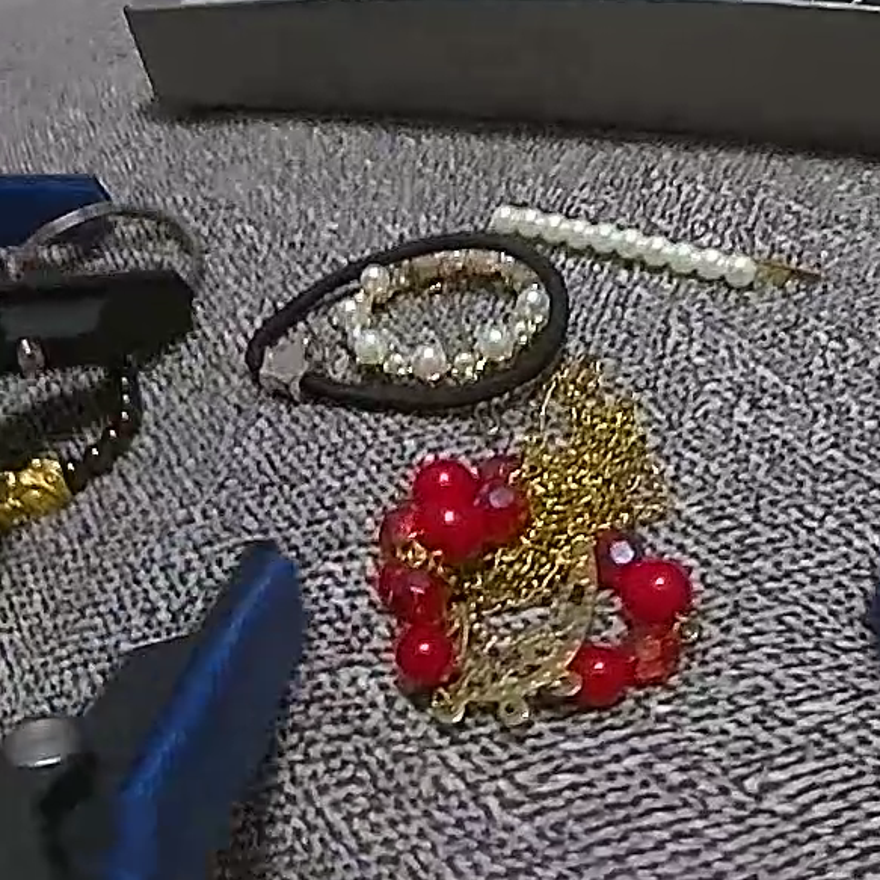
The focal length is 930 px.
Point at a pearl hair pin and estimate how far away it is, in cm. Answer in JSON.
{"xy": [587, 237], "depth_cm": 18.3}
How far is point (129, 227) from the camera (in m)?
0.213
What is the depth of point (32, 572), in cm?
13.3
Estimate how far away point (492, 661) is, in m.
0.114
